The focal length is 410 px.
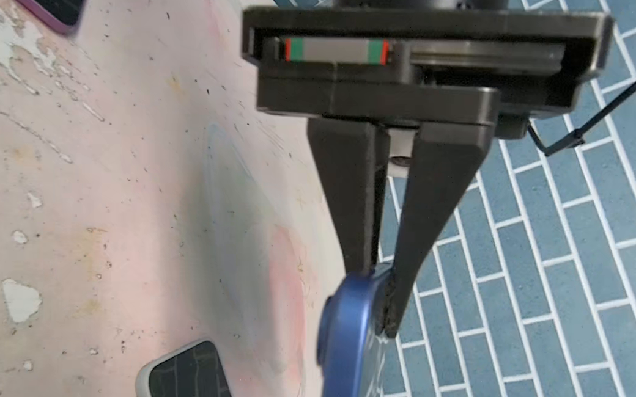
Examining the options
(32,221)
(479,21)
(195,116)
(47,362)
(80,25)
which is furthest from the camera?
(195,116)

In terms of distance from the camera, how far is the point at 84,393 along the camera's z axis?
21.4 cm

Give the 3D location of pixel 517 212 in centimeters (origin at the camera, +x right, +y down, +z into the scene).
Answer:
(27.0, 2.2, 57.3)

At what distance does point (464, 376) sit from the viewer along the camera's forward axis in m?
0.541

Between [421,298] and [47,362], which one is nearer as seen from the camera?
[47,362]

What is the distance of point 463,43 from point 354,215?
0.052 m

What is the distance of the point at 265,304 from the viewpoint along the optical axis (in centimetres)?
40.0

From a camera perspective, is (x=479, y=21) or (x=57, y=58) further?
(x=57, y=58)

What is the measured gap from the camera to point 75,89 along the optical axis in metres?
0.283

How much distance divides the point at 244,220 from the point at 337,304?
33.3 centimetres

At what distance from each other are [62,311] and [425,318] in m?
0.483

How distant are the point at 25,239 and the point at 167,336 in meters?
0.107

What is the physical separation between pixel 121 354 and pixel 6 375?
0.213 ft

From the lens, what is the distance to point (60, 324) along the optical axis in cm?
21.6

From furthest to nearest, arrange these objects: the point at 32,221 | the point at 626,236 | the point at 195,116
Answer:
the point at 626,236
the point at 195,116
the point at 32,221

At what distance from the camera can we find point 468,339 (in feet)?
1.812

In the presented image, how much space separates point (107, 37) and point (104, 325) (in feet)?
0.681

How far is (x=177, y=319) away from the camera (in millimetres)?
293

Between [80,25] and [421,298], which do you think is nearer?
[80,25]

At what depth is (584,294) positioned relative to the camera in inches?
20.12

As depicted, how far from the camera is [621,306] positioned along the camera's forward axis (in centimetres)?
49.1

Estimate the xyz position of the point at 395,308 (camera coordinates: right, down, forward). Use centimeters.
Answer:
(2.6, 3.5, 13.6)

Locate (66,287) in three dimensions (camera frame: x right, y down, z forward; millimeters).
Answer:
(-143, 49, 227)
